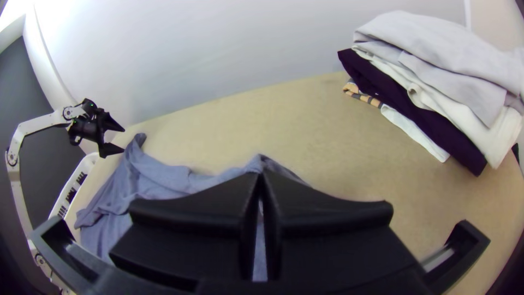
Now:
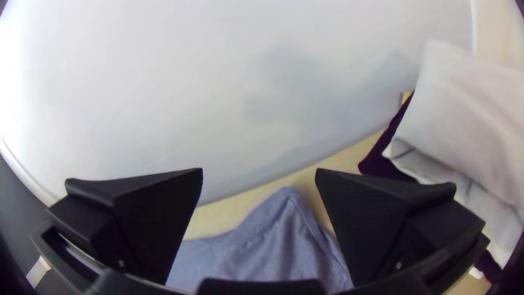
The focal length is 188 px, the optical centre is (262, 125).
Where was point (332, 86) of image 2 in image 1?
[337, 38]
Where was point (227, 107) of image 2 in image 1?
[268, 31]
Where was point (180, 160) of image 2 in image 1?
[219, 65]
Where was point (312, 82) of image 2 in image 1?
[325, 31]
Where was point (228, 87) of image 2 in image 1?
[273, 18]
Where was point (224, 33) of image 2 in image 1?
out of view
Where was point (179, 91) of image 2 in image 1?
[242, 12]
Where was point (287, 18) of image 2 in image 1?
out of view
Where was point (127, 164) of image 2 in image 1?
[172, 62]
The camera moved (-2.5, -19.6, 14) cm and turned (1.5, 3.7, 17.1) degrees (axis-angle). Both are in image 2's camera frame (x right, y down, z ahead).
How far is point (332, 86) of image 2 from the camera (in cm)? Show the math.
Match in image 1: (337, 38)
Lens distortion: too large to triangulate
Estimated depth ≈ 30.7 cm
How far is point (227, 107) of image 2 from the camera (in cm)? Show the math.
Match in image 1: (268, 31)
Lens distortion: too large to triangulate
Estimated depth ≈ 31.6 cm
